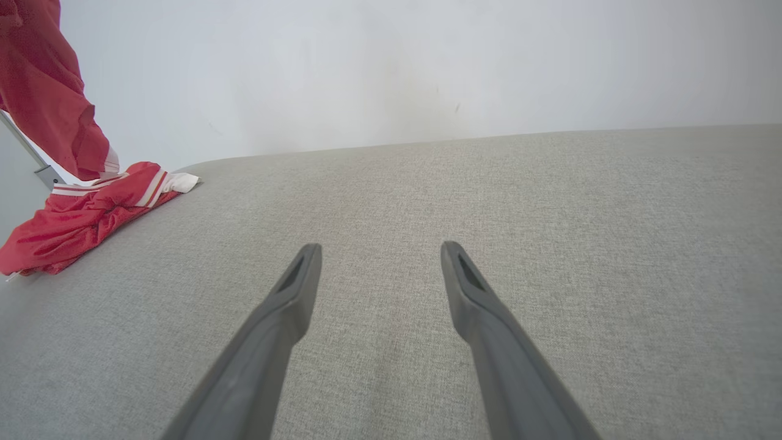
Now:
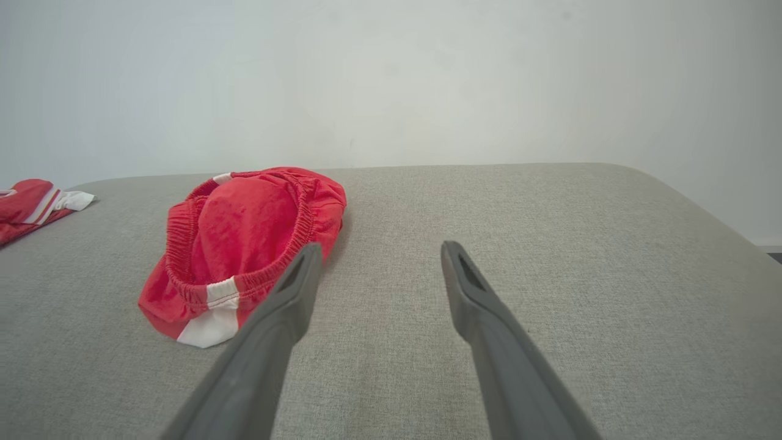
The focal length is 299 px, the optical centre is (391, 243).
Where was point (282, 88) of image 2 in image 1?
[379, 50]
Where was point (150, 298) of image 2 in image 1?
hidden
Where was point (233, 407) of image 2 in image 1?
on the gripper
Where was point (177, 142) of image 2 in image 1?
[271, 121]
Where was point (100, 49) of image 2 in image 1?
[196, 26]
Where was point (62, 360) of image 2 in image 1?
[171, 369]
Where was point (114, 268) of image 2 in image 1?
[222, 259]
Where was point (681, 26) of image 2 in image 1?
out of view
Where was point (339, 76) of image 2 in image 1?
[448, 28]
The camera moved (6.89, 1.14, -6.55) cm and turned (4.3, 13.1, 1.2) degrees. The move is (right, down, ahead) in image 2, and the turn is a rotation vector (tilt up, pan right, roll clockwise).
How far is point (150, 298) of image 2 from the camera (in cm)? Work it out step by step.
In image 1: hidden, so can't triangulate
Estimated depth ~ 20.7 cm
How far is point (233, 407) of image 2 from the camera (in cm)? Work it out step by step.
In image 1: it moves with the camera, so can't triangulate
Estimated depth ~ 5.7 cm
